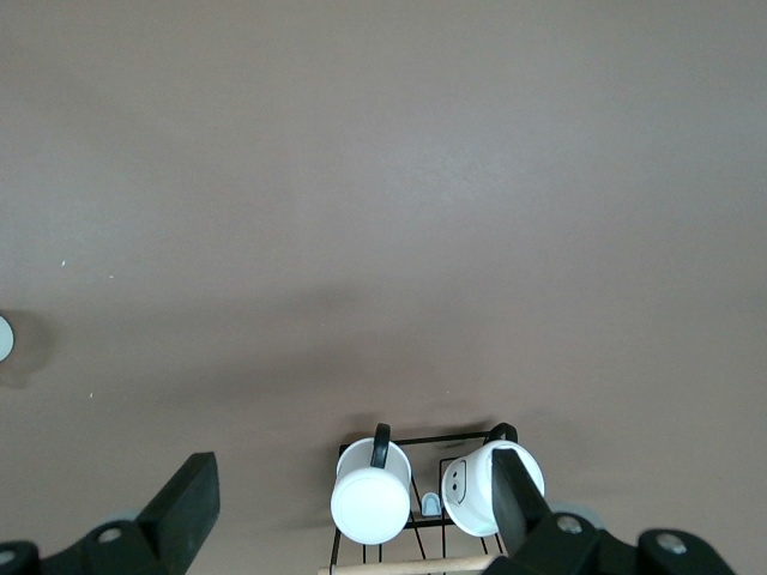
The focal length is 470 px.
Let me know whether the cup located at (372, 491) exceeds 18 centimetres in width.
no
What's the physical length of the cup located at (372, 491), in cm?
12.0
